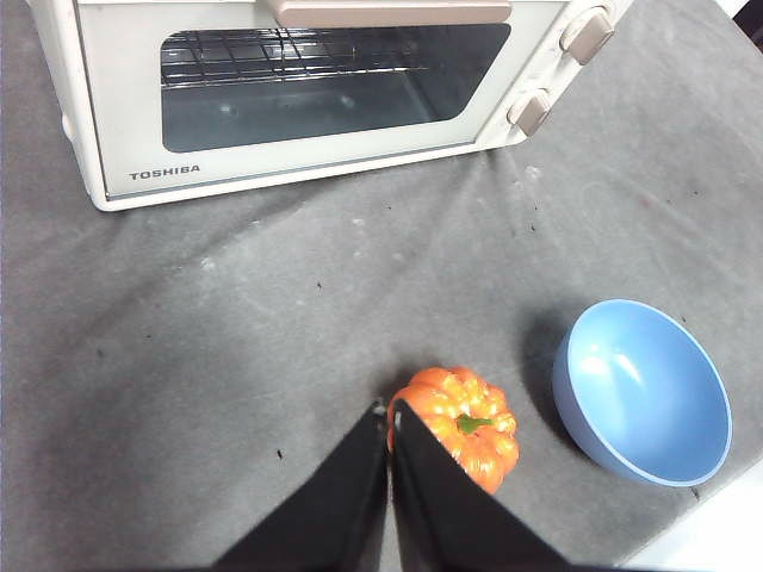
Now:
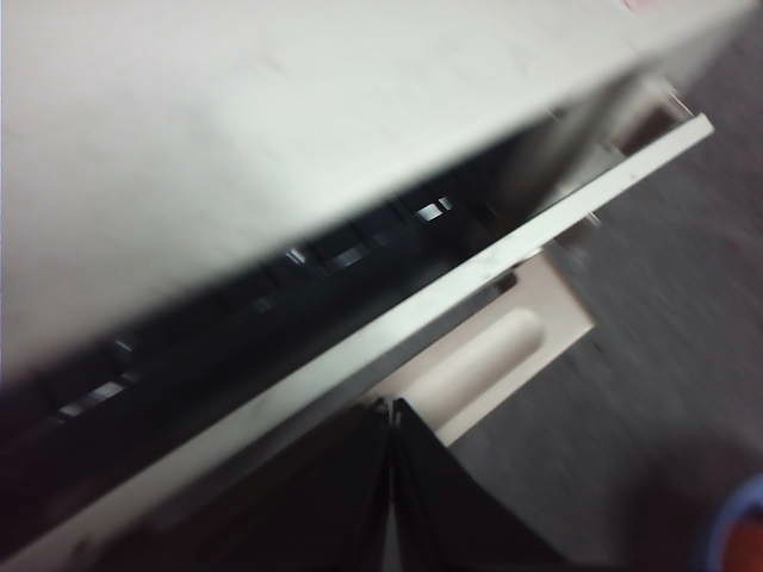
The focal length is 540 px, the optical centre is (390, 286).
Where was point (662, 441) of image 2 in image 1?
[562, 294]
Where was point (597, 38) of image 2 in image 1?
out of view
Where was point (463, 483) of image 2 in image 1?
on the gripper
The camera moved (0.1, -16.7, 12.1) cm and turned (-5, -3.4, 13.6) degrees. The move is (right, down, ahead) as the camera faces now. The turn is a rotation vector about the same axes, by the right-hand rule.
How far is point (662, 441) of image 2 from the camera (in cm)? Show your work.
In image 1: (562, 294)
Lens distortion: small
Without the rotation = (562, 294) rotated by (5, 3.4, -13.6) degrees = (590, 201)
Disparity in y = 201 − 441 = -240 px
Pixels from centre = 201 − 286 = -85 px
Depth = (focal length × move down − pixels from centre × move ahead) / disparity = (540 × (-16.7) − (-85) × 12.1) / (-240) = (-9018 − (-1028.5)) / (-240) = -7989.5 / (-240) = 33.3 cm
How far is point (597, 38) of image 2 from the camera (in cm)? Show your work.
In image 1: out of view, so can't triangulate
Estimated depth ≈ 16.8 cm
